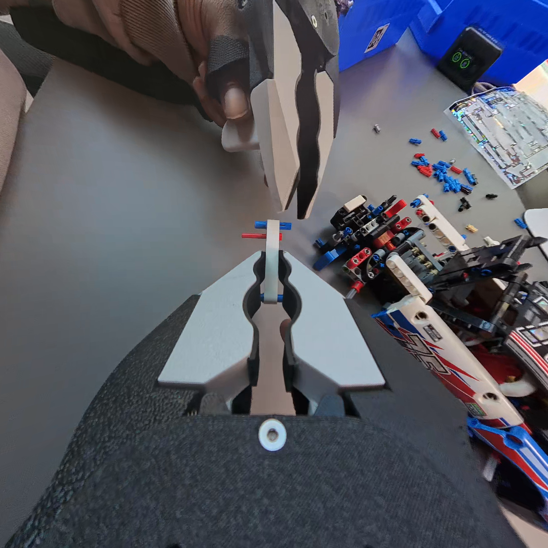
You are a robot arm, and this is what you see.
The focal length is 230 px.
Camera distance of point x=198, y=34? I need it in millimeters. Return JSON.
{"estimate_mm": 161}
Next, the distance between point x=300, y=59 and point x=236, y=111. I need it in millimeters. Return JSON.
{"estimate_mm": 46}
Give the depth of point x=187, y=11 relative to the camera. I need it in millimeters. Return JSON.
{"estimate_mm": 155}
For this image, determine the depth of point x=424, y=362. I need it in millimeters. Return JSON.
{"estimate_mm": 169}
